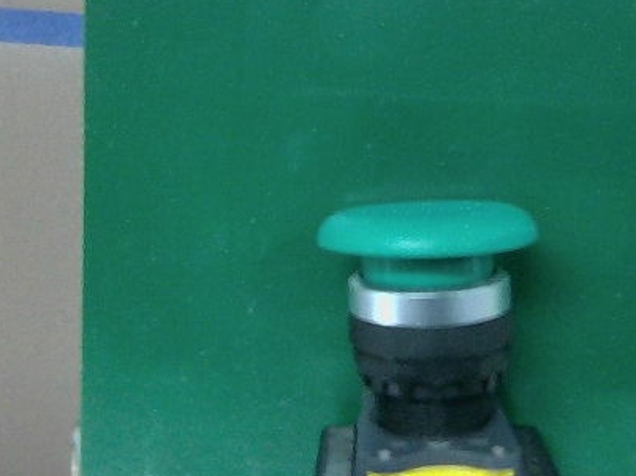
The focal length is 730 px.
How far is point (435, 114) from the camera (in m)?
0.144
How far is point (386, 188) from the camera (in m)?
0.147
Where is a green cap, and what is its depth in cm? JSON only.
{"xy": [412, 245], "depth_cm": 12.2}
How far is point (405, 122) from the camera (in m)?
0.145
